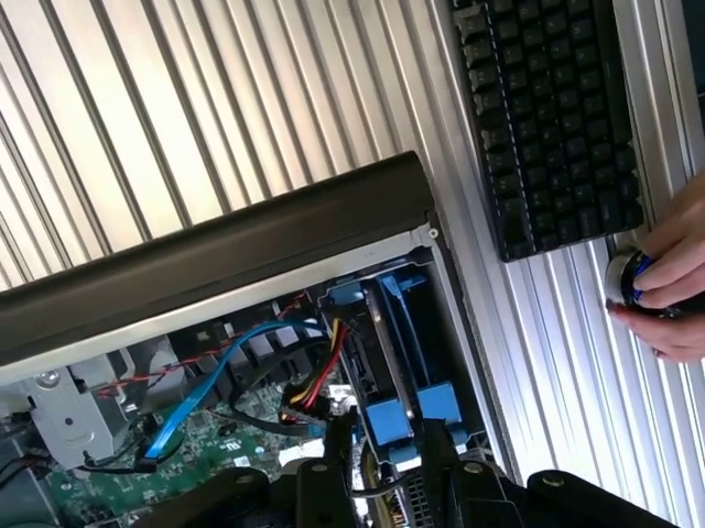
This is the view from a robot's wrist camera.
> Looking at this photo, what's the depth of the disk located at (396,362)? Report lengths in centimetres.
About 25.8 cm.
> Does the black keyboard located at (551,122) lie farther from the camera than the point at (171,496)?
No.
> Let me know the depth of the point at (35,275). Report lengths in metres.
About 0.401 m.
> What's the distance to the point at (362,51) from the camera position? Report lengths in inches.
About 14.4 in.
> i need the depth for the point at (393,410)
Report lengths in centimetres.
About 25.7 cm.
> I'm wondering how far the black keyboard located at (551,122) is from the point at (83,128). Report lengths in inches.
About 15.7 in.
